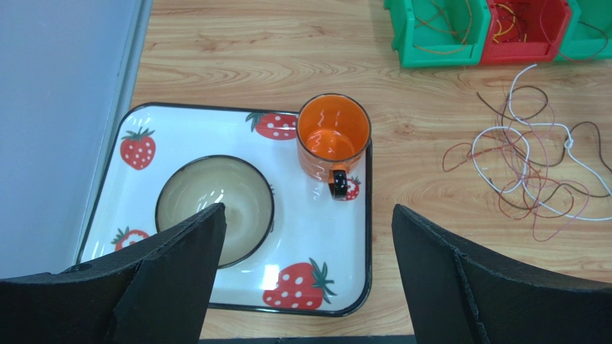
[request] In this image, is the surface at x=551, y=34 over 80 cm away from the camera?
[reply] no
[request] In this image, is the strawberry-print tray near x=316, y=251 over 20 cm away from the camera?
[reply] yes
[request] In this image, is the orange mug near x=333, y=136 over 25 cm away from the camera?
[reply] yes
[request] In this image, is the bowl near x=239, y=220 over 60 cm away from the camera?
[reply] no
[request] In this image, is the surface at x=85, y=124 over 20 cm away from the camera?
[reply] yes
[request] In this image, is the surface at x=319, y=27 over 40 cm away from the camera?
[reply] yes
